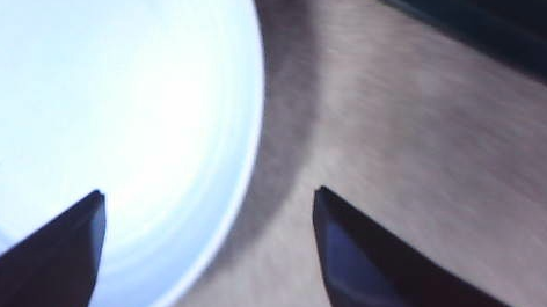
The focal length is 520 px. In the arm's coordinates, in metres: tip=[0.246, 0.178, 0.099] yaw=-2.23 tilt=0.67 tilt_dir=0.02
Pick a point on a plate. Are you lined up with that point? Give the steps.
Plate: at (66, 45)
Spot straight below the gripper: (302, 186)
Error right in the picture ≈ -0.107 m
Error up in the picture ≈ 0.059 m
Picture right, in the arm's axes = (cos(yaw), sin(yaw)) = (cos(-2.23), sin(-2.23)) = (-0.612, -0.790)
Picture up, in the arm's axes = (-sin(yaw), cos(yaw)) = (0.790, -0.612)
Move = error right * picture right + error up * picture up = -0.107 * (-0.612, -0.790) + 0.059 * (0.790, -0.612) = (0.112, 0.048) m
Goal = tip + move = (0.246, 0.178) + (0.112, 0.048) = (0.358, 0.226) m
Length of the move = sqrt(0.112^2 + 0.048^2) = 0.122 m
Lined up (within 0.02 m)? 0.122 >= 0.02, so no
